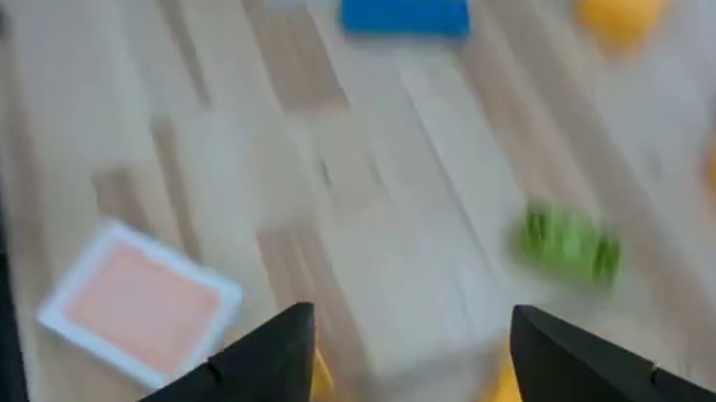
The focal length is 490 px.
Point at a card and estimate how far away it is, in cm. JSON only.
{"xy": [139, 301], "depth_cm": 26.9}
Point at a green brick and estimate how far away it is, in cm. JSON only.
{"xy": [567, 246], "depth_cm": 29.5}
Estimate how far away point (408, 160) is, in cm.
33.4
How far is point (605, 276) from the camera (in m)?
0.298
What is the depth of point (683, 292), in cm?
31.4
